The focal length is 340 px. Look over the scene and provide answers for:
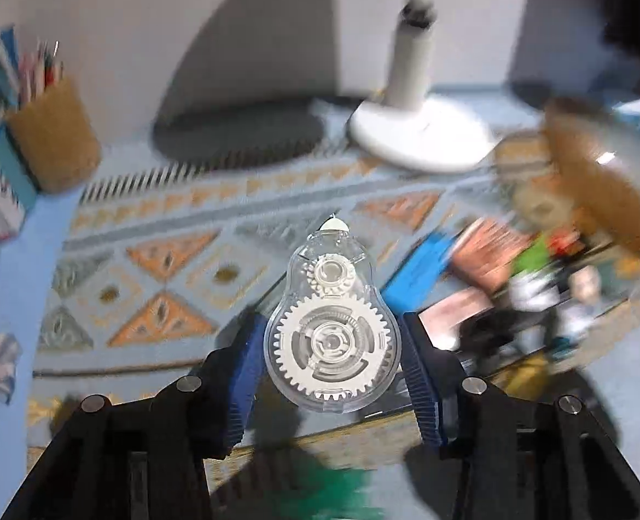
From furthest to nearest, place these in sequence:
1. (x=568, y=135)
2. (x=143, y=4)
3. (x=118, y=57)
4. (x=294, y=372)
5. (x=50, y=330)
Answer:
(x=568, y=135) → (x=118, y=57) → (x=143, y=4) → (x=50, y=330) → (x=294, y=372)

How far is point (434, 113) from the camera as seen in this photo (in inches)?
13.76

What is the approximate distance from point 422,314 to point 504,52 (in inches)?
16.61

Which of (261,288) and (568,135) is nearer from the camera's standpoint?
(261,288)

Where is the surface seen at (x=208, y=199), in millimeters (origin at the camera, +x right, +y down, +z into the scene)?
(-100, -52, 286)

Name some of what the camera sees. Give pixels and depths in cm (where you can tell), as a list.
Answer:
- patterned mat (158, 263): 24.4 cm
- clear correction-tape dispenser (330, 334)
- green scrap (333, 508): 13.7 cm
- cork pencil holder (54, 135): 25.5 cm

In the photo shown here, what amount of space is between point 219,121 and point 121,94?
132mm

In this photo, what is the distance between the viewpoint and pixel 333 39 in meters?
0.331

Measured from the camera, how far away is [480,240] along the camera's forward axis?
0.231 meters

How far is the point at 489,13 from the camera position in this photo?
0.316m

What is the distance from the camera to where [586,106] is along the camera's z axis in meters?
0.304

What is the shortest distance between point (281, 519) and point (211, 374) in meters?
0.120

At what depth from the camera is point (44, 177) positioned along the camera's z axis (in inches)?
11.00

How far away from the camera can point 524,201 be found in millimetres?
285

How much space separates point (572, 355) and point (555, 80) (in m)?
0.491

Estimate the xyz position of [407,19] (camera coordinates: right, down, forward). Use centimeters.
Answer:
(8.7, -23.9, 26.5)

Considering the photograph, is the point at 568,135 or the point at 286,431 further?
the point at 568,135

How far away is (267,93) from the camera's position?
1.216 ft
